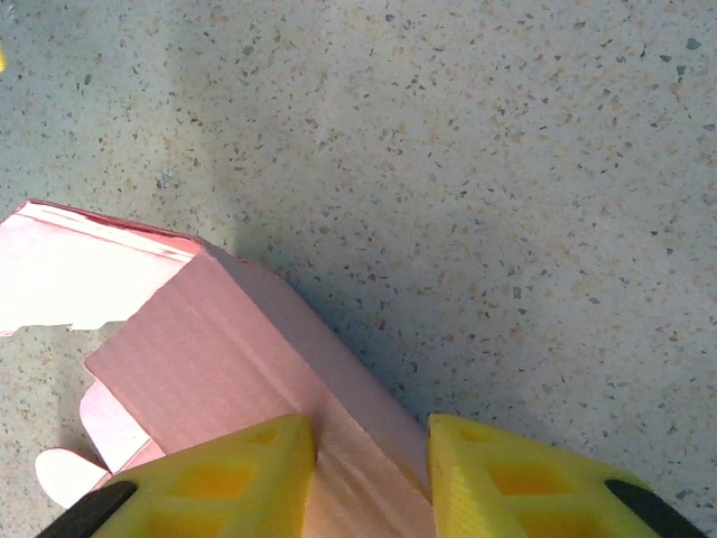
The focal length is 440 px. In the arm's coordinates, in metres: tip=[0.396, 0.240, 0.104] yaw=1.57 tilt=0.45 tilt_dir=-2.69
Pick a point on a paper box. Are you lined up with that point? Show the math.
Paper box: at (217, 352)
Spot straight below the gripper: (366, 436)
Gap right in the picture: about -0.030 m
Gap up in the picture: about 0.018 m
Picture right, in the arm's axes = (cos(yaw), sin(yaw)) = (cos(1.57), sin(1.57)) = (0.001, 1.000)
Picture up, in the arm's axes = (-sin(yaw), cos(yaw)) = (-1.000, 0.001)
Move = gap right * picture right + gap up * picture up = -0.030 * (0.001, 1.000) + 0.018 * (-1.000, 0.001) = (-0.018, -0.030) m
New position = tip + move = (0.396, 0.240) + (-0.018, -0.030) = (0.378, 0.210) m
Length of the move = sqrt((-0.018)^2 + (-0.030)^2) = 0.035 m
Lined up (within 0.02 m)? 0.035 >= 0.02, so no
